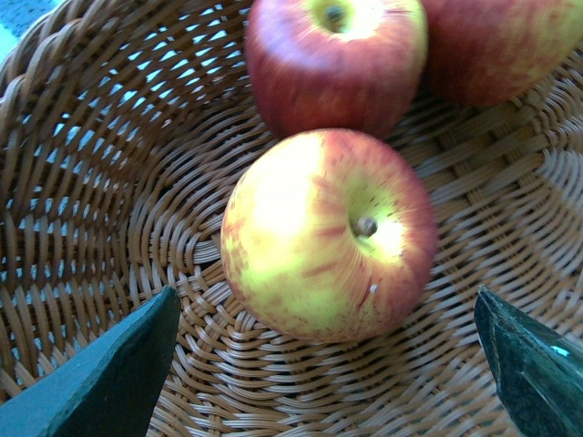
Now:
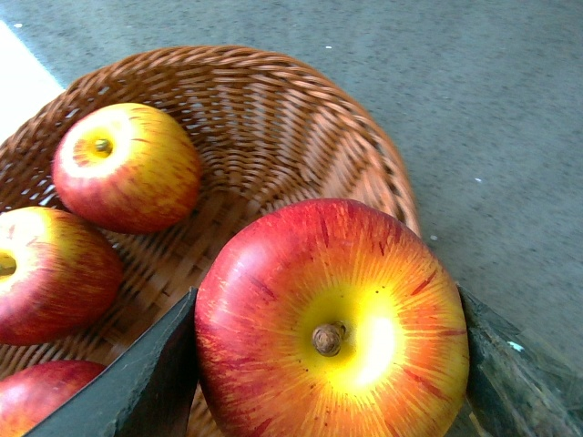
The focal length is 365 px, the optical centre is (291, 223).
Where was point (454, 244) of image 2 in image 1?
out of view
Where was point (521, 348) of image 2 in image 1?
on the gripper
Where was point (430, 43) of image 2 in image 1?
out of view
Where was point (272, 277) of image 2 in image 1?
moved
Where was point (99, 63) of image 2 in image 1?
out of view
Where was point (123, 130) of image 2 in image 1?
out of view
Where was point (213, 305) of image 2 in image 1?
moved
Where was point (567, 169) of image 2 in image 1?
out of view
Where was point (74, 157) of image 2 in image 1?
out of view
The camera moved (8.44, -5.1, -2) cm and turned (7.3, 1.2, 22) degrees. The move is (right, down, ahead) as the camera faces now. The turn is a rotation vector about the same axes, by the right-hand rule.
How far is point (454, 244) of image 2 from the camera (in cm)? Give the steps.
In image 1: out of view, so can't triangulate
Depth ~ 25.3 cm
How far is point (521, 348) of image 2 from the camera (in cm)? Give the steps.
In image 1: it moves with the camera, so can't triangulate
Depth ~ 7.3 cm
